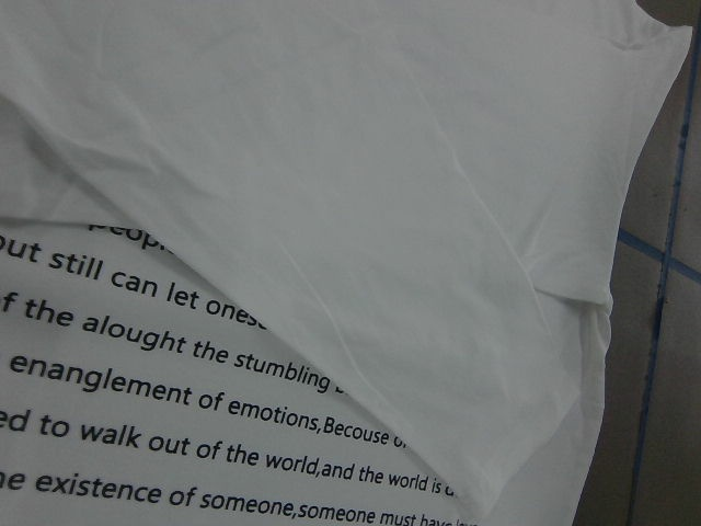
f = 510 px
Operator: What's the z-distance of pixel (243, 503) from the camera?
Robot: roughly 25.3 cm
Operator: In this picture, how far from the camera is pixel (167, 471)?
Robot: roughly 23.4 cm
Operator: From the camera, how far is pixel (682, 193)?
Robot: roughly 49.1 cm
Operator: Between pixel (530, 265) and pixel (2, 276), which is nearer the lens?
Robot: pixel (2, 276)
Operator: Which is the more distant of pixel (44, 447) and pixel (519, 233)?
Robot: pixel (519, 233)
